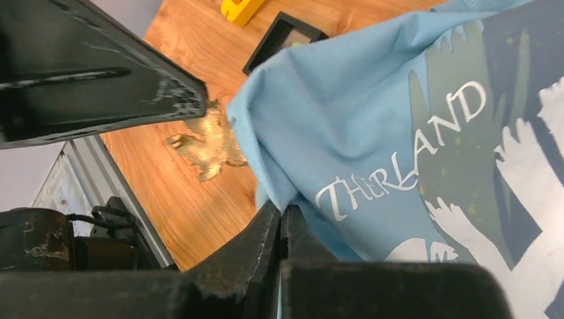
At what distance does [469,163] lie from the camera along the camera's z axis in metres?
0.17

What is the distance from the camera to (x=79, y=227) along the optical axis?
0.43 meters

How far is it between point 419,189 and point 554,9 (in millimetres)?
108

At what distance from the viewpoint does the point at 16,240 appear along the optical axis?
31.2 cm

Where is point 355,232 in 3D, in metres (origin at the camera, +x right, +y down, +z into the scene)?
(0.033, 0.033, 0.159)

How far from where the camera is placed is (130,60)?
150 millimetres

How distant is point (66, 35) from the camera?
14.2 cm

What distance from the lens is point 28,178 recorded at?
24.22 inches

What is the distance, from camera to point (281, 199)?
0.473ft

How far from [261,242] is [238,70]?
319mm

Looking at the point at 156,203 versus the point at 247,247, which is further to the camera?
the point at 156,203

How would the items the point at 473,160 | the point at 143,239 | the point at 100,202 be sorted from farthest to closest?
the point at 100,202, the point at 143,239, the point at 473,160

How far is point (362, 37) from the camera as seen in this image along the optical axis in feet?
0.63

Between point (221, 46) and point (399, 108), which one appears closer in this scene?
point (399, 108)

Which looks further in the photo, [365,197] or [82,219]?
[82,219]

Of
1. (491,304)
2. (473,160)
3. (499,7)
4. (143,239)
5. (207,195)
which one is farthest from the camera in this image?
(143,239)

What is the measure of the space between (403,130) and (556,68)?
0.08 metres

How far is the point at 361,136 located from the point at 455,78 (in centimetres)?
5.6

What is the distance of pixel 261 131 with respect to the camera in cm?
16.0

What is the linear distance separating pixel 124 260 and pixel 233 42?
267mm

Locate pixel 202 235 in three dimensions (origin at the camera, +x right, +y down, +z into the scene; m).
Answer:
(-0.079, 0.077, 0.365)

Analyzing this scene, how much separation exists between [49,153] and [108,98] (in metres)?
0.56

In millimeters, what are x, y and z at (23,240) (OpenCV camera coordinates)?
(-221, 70, 314)
